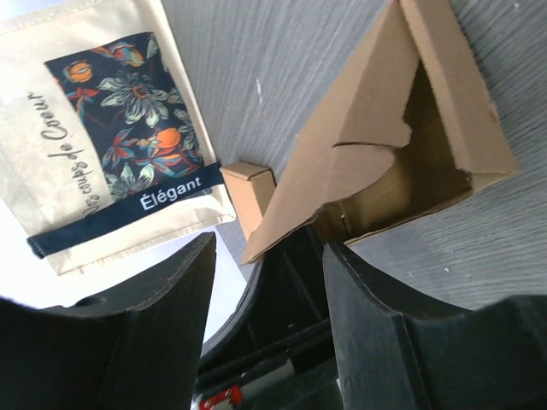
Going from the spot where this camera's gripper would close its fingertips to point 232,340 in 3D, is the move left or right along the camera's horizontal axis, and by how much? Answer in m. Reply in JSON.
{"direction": "left", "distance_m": 0.019}

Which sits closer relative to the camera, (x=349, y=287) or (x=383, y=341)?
(x=383, y=341)

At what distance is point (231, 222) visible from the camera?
1.867ft

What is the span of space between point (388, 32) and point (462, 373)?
133 mm

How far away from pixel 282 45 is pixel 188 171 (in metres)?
0.263

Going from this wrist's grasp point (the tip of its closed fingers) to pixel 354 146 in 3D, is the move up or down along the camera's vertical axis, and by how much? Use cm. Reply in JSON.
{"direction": "up", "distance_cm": 3.9}

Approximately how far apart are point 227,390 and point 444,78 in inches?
6.36

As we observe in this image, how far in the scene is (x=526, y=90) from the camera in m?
0.132

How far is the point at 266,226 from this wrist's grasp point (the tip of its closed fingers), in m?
0.037

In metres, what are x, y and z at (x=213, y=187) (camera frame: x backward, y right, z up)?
(-0.500, -0.092, 0.026)

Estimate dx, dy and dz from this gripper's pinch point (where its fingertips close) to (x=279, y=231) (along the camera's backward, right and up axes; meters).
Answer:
(-0.007, 0.005, 0.006)

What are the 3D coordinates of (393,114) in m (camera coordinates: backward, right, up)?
(-0.125, 0.044, 0.034)

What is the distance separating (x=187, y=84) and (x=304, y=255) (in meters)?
0.336

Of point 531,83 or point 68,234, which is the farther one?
point 68,234

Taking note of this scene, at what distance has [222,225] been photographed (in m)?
0.625

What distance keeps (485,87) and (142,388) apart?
0.157m

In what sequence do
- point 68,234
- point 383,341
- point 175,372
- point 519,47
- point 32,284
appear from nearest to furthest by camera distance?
point 383,341, point 175,372, point 519,47, point 68,234, point 32,284

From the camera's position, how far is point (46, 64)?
0.361m

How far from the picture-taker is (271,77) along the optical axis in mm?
281

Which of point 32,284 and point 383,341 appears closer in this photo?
point 383,341

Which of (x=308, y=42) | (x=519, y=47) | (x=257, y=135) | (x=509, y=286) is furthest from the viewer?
(x=257, y=135)

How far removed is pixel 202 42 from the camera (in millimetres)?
362

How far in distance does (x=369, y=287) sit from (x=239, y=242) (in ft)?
1.631

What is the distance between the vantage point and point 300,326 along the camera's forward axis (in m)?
0.188

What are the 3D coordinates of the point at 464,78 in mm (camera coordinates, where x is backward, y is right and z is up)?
(-130, 74, 49)

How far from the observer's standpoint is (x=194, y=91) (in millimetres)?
449

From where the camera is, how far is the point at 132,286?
0.088 meters
